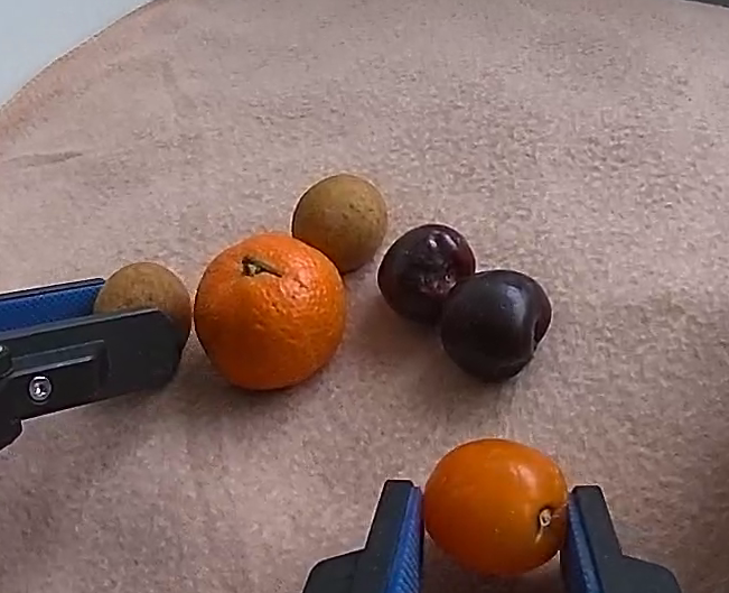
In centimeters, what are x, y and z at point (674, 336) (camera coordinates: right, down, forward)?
(7.1, 0.9, 14.7)

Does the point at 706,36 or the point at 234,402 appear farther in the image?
the point at 706,36

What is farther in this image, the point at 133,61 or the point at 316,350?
the point at 133,61

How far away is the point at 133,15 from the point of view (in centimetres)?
34.7

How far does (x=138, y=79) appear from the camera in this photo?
30.2cm

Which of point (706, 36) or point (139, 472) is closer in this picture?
point (139, 472)

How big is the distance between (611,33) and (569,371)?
16.1 cm

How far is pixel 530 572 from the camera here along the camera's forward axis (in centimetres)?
11.9

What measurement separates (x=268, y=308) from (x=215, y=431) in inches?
1.32

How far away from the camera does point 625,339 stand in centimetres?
15.1

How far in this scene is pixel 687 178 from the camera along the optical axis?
183mm

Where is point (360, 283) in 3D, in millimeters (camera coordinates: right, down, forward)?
(-1, -4, 184)

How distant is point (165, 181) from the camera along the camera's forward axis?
237 mm

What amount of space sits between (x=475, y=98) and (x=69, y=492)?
0.579 feet

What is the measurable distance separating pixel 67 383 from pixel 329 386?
0.203 feet

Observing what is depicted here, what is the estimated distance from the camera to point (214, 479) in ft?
0.493

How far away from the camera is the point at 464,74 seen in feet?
0.793

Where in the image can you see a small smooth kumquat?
(496, 505)
